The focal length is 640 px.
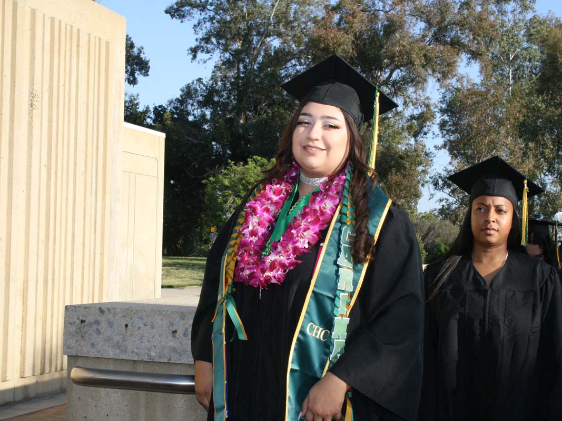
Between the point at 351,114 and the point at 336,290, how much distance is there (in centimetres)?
72

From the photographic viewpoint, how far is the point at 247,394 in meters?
2.33

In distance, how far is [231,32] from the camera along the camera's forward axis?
32214mm

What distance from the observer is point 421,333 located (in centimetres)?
219

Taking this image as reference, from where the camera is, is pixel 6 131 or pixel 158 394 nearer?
pixel 158 394

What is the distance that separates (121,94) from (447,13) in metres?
23.3

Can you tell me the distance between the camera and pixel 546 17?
3480 centimetres

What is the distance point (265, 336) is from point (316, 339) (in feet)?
0.76

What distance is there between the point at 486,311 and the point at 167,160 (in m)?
30.2

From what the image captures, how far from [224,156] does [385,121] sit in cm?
861

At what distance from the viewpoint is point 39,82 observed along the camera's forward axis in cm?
549

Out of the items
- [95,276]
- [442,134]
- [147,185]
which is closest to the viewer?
[95,276]

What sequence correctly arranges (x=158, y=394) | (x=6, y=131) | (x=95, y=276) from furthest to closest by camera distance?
(x=95, y=276) > (x=6, y=131) > (x=158, y=394)

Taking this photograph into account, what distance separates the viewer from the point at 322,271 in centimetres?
224

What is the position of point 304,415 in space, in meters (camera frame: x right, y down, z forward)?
(0.08, 0.68, 2.12)

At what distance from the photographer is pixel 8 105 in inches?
205

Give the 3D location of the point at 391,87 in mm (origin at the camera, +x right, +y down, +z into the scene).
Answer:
(4691, -5265, 27345)

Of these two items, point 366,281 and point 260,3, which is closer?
point 366,281

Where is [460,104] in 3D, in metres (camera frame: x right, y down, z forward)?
(7.58, -4.48, 27.11)

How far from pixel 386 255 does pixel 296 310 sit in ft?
1.21

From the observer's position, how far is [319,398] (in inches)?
80.8

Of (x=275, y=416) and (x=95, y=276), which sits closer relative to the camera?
(x=275, y=416)

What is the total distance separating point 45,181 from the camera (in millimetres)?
5573
